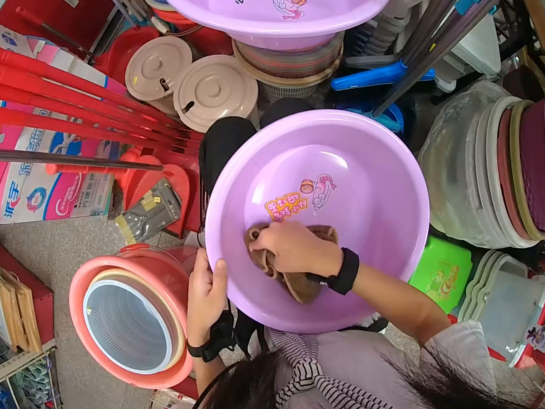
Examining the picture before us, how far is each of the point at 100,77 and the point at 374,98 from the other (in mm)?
803

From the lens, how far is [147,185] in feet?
2.692

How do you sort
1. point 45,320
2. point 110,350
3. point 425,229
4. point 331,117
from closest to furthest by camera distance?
point 331,117 < point 425,229 < point 110,350 < point 45,320

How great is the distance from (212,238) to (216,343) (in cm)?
16.5

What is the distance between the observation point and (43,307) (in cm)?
76.8

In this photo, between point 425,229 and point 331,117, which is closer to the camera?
point 331,117

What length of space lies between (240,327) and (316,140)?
1.235 ft

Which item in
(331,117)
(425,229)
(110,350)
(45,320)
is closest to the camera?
(331,117)

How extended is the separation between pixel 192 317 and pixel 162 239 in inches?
23.46

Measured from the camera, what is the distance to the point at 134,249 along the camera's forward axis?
0.554 meters

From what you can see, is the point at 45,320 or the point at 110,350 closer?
the point at 110,350

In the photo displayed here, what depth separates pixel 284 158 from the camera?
0.421 metres

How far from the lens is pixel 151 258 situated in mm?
562

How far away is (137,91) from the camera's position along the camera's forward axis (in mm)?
597

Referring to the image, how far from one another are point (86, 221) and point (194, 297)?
2.793ft

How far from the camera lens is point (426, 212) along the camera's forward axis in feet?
1.073

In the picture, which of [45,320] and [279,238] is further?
[45,320]

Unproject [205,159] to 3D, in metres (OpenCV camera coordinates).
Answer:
(-0.129, -0.088, 0.479)

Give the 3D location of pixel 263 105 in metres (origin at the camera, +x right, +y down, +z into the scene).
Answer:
(-0.022, -0.307, 0.749)

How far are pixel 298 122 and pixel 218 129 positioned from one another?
0.220 m

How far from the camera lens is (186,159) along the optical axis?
800mm

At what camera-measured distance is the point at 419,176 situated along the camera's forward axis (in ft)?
1.020

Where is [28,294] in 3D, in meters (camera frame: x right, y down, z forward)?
(-1.029, 0.413, 0.655)
